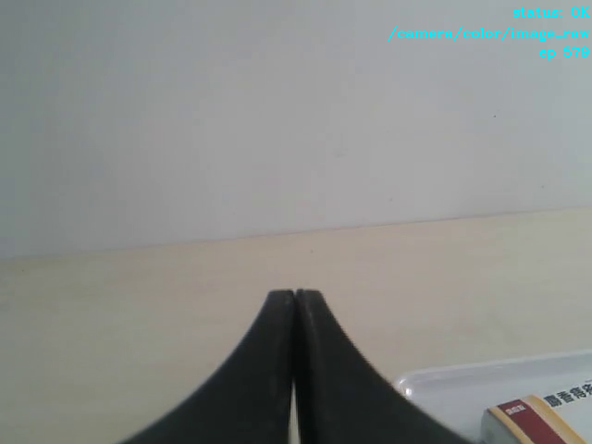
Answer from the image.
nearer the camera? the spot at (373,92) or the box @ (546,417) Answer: box @ (546,417)
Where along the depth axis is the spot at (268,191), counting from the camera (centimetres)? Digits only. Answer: 68.7
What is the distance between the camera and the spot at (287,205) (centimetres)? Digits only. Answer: 70.0
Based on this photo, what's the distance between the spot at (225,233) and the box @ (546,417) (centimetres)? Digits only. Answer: 51.2
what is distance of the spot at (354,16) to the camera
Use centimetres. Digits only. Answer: 59.5
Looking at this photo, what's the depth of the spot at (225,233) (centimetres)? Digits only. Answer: 70.9
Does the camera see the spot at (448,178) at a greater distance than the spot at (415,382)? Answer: Yes
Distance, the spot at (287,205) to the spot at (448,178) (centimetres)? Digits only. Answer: 25.2
